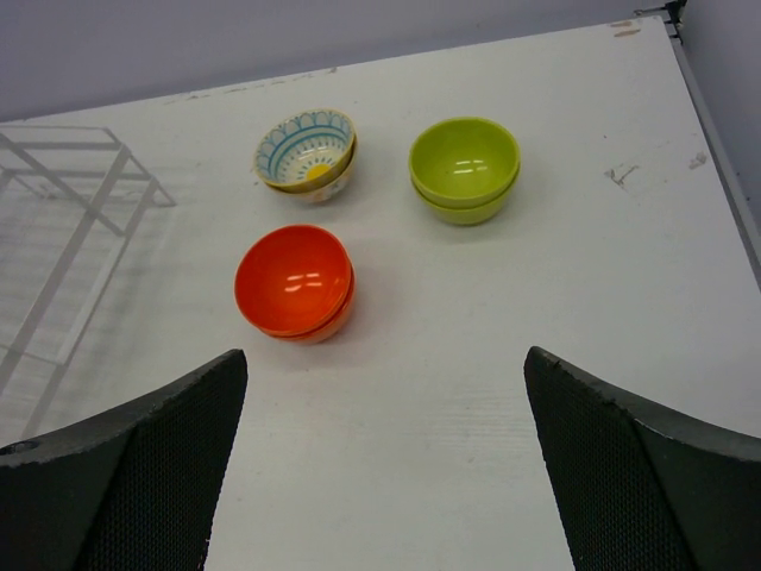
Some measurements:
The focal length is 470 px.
**Question:** What's the left-right separation from the fingertips to the orange bowl at 294,283?
[A] right: 9.8 centimetres
[B] left: 9.8 centimetres
**Answer:** [B] left: 9.8 centimetres

**Question:** How far ahead of the fingertips is the orange bowl at 294,283, measured along the gripper's pointing direction?
[A] 35.2 centimetres
[B] 23.5 centimetres
**Answer:** [B] 23.5 centimetres

